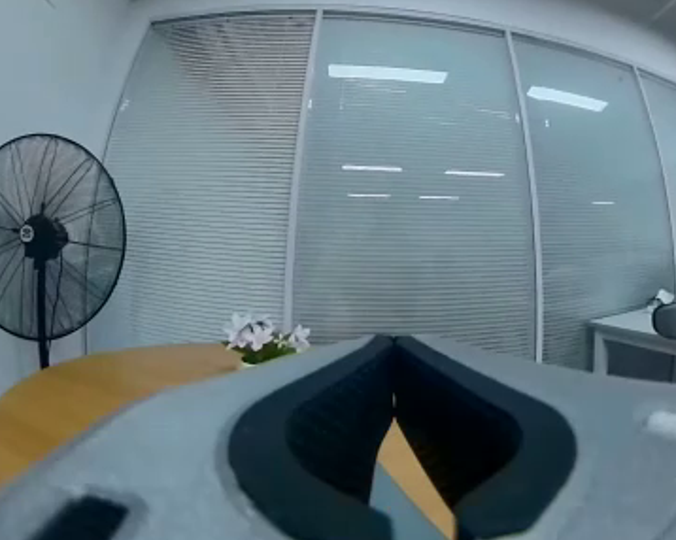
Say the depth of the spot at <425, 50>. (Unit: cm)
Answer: 110.1 centimetres
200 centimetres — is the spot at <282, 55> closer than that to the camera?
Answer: yes
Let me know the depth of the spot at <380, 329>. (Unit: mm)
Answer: 1168 millimetres
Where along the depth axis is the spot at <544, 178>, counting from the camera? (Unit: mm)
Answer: 1092 millimetres
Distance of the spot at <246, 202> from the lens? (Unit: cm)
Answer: 118.1 centimetres
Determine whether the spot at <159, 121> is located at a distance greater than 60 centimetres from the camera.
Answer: yes
